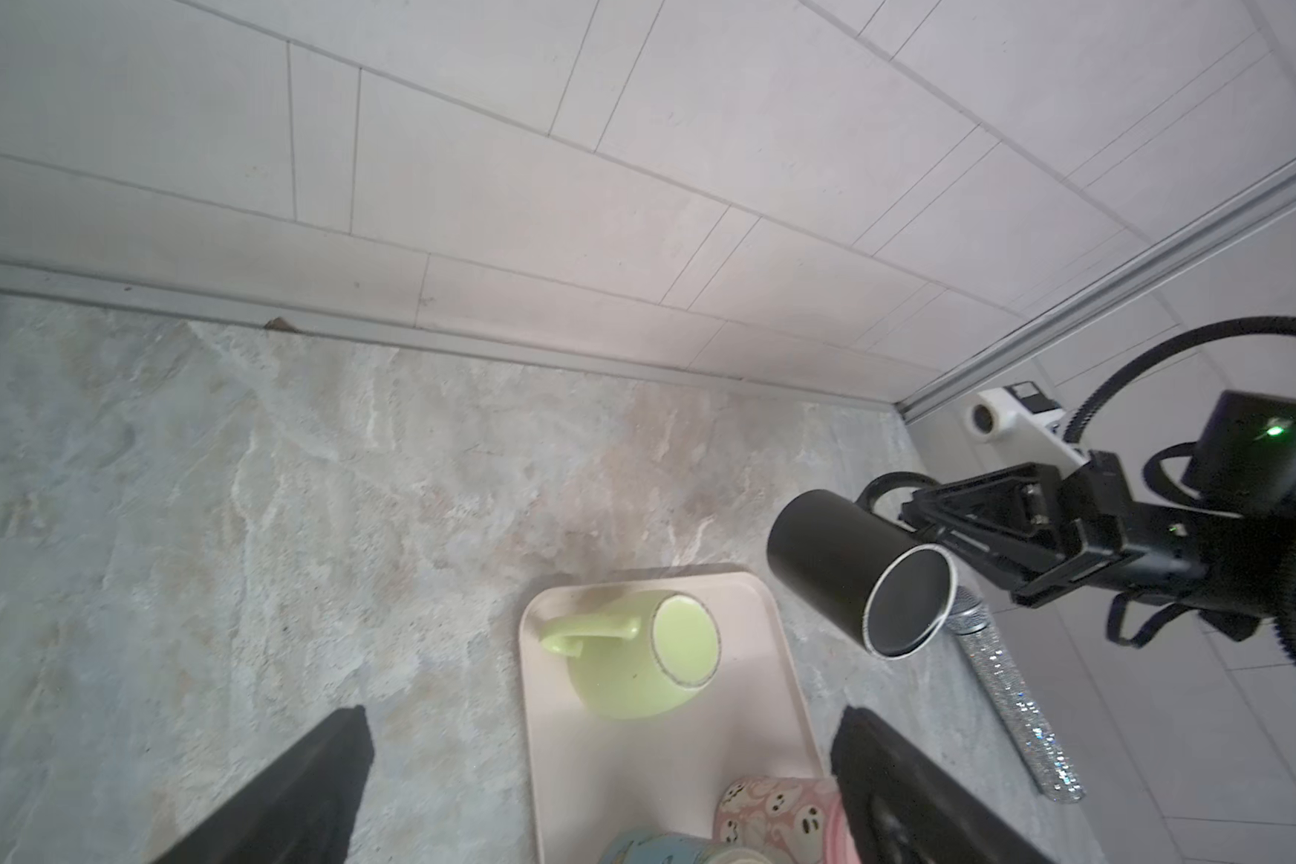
Question: Grasp planning: width of the black mug at column 876, row 580?
Answer: about 7.4cm

Question: Report the depth value at the black mug at column 876, row 580.
Answer: about 31.5cm

Question: What is the true 3D distance from the black mug at column 876, row 580 to the glittery cylinder at column 971, row 624?
Answer: about 40.1cm

